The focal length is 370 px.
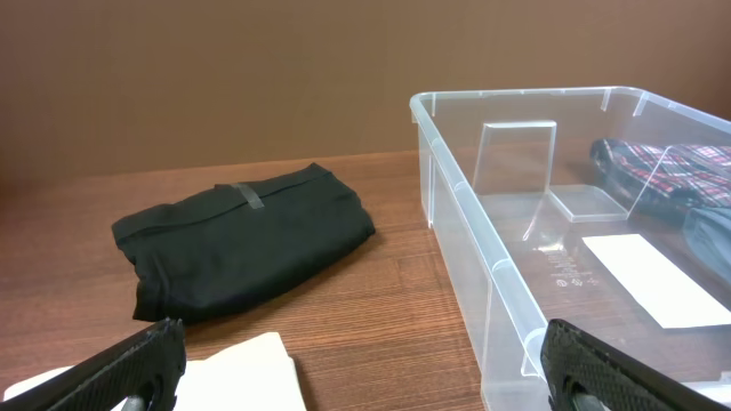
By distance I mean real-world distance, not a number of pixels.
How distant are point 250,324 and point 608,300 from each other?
0.316 m

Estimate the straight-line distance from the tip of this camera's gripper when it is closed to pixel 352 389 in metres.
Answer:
0.197

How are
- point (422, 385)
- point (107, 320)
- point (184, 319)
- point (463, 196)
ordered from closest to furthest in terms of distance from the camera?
point (463, 196), point (422, 385), point (184, 319), point (107, 320)

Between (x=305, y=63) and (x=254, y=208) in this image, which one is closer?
(x=254, y=208)

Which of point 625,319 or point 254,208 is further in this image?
point 254,208

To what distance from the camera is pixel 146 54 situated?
50.7 centimetres

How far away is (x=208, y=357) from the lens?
291mm

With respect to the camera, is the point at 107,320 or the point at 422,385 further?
the point at 107,320

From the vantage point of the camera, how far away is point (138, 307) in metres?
0.281

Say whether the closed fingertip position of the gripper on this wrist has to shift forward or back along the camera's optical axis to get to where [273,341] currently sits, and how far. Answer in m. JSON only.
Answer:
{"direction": "forward", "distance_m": 0.175}

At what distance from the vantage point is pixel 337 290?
0.353m

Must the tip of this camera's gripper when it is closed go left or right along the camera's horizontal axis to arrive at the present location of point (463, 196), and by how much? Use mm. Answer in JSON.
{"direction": "right", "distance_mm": 59}

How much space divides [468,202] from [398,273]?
17.2 cm

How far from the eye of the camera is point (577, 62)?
0.587 meters

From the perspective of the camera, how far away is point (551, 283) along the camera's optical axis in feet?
1.143

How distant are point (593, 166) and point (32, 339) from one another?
629 millimetres

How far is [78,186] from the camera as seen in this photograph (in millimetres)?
562

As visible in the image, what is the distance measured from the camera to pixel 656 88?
2.066 ft

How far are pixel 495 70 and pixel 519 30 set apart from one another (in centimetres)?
6.3

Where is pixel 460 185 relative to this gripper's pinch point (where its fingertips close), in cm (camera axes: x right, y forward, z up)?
(6.0, 14.0, 4.7)

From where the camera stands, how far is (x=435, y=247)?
0.406 m

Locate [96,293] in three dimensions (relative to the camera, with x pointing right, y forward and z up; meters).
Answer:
(-0.265, 0.360, -0.086)

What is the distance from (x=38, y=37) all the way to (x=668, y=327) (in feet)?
2.530

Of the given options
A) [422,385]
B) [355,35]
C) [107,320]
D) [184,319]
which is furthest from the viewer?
[355,35]

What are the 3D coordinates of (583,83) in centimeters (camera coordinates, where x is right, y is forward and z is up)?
(35.8, 60.9, 20.3)

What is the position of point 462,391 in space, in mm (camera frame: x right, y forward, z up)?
(67, 262, -131)

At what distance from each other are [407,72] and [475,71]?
109 mm
